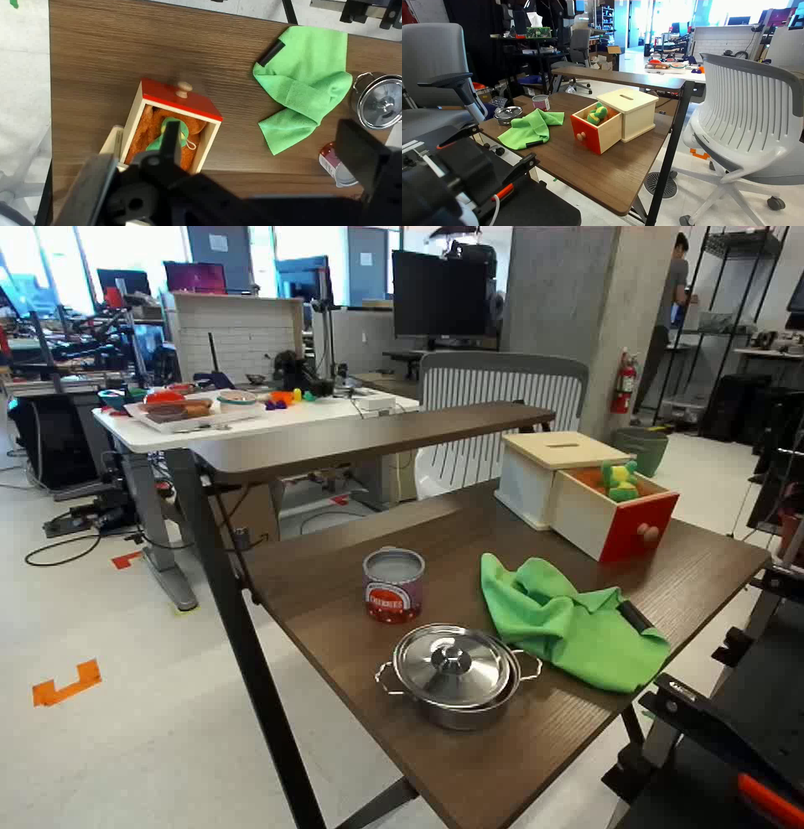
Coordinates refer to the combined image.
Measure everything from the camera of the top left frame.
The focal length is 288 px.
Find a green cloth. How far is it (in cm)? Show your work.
Position in the image: (301, 72)
Opposite edges: (297, 25), (308, 136)
Size in the image = √((308 - 297)² + (136 - 25)²) = 112 px
Physical size ≈ 19.6 cm
Depth = focal length · physical size / size in the image = 288 · 19.6 / 112 = 50.4 cm
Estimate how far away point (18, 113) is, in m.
1.166
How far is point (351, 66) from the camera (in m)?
0.508
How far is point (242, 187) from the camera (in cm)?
56.9
